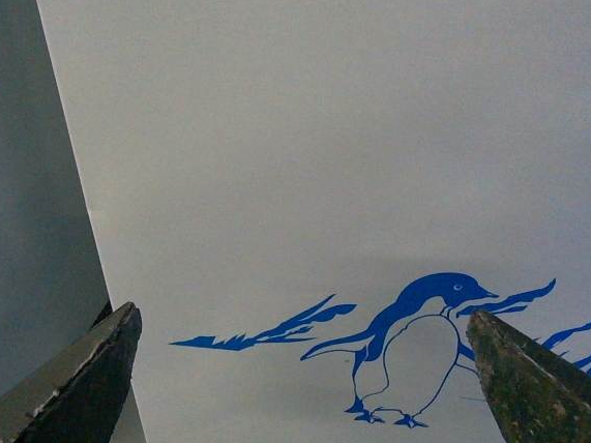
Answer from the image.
- Is the gripper to the left of the blue penguin at pixel (456, 288) in the image? (yes/no)
= Yes.
- how far ahead of the gripper tips is the blue penguin at pixel (456, 288) along its axis
Measure in inches. Digits only.
= 3.7
